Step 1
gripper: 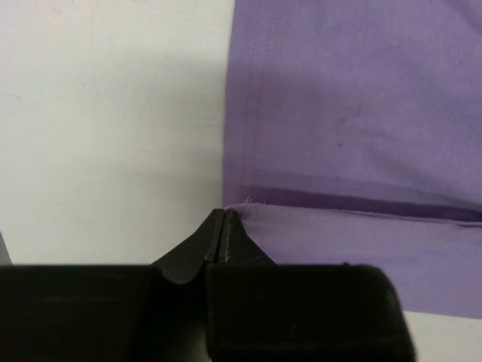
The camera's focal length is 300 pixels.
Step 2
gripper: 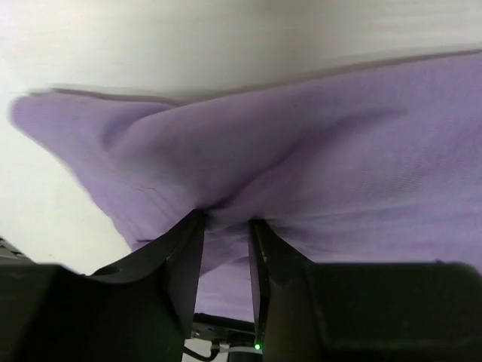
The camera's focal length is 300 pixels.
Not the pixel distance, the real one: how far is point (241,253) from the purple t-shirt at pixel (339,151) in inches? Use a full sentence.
The purple t-shirt at pixel (339,151) lies at a distance from point (241,253) of about 3.3 inches.
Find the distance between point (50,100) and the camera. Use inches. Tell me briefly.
The image puts point (50,100) at a depth of 4.5 inches.
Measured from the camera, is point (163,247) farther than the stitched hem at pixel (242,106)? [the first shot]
yes
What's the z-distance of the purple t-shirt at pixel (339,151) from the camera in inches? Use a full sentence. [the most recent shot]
Seen from the camera, the purple t-shirt at pixel (339,151) lies at a depth of 3.9 inches.
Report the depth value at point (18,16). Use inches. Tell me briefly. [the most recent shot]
The distance from the camera to point (18,16) is 3.6 inches.
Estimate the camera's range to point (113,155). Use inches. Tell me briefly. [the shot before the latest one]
The camera is separated from point (113,155) by 7.5 inches.
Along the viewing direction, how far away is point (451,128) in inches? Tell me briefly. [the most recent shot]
The distance from the camera to point (451,128) is 3.3 inches.
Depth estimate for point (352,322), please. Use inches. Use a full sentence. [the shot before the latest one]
Judging by eye, point (352,322) is 1.2 inches from the camera.
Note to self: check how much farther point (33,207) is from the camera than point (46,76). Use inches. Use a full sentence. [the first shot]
The front-to-back separation from point (46,76) back to point (33,207) is 2.0 inches.
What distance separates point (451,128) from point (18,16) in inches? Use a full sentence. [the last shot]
The direct distance between point (451,128) and point (18,16) works out to 5.3 inches.
